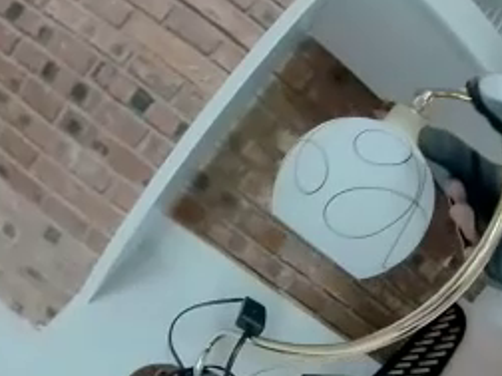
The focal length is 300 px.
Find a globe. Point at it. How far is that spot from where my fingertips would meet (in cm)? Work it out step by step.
Where the fingertips would meet: pixel (278, 366), depth ≈ 11.0 cm
Globe: pixel (353, 193), depth ≈ 19.7 cm
Forward = object depth − fingertip depth = 19.7 − 11.0 = 8.7 cm
Right of the fingertips ≈ 5.7 cm
Down from the fingertips ≈ -7.7 cm
Distance = √(forward² + right² + down²) = √(8.7² + 5.7² + (-7.7)²) = 12.9 cm
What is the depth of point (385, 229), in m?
0.199
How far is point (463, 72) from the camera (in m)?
0.306
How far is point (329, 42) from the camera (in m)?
0.474
